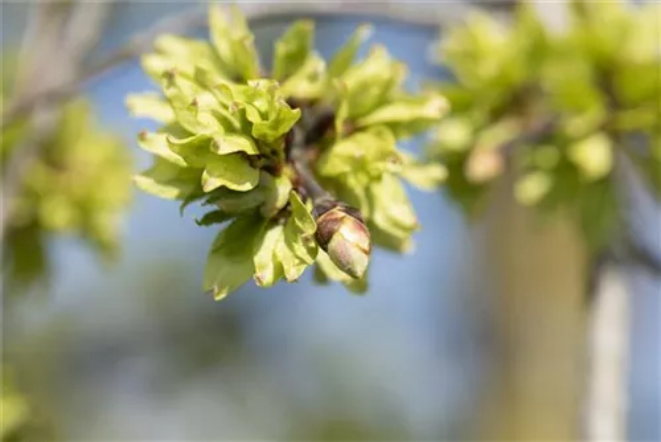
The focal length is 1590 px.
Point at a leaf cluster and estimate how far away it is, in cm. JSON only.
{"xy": [272, 134], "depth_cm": 15.1}
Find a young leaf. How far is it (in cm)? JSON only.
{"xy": [232, 257], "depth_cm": 15.2}
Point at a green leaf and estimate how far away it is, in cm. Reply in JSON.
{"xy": [407, 111], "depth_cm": 16.6}
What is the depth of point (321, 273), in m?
0.159
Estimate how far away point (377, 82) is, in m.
0.164
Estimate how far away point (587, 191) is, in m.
0.210
